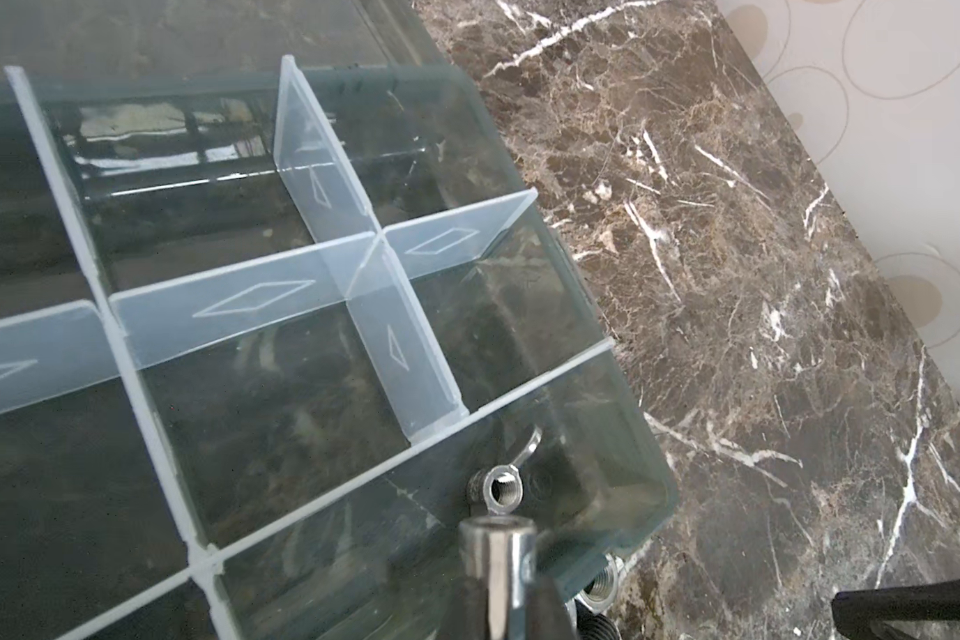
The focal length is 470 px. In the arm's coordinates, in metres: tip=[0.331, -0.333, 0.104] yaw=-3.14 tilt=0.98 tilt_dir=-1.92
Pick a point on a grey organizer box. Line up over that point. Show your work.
Grey organizer box: at (296, 326)
Where the gripper would land: (500, 607)
Offset right in the image: about -0.043 m
Offset up in the image: about 0.088 m
Image right, in the arm's axes = (cos(yaw), sin(yaw)) = (cos(-3.14), sin(-3.14)) = (-1.000, -0.002)
Image up, in the arm's axes = (-sin(yaw), cos(yaw)) = (0.002, -1.000)
Move = offset right * image right + offset up * image up = -0.043 * (-1.000, -0.002) + 0.088 * (0.002, -1.000) = (0.043, -0.088) m
Goal = tip + move = (0.331, -0.333) + (0.043, -0.088) = (0.374, -0.421) m
Distance to move = sqrt(0.043^2 + (-0.088)^2) = 0.098 m
Already lined up (within 0.02 m)? 0.098 >= 0.02, so no
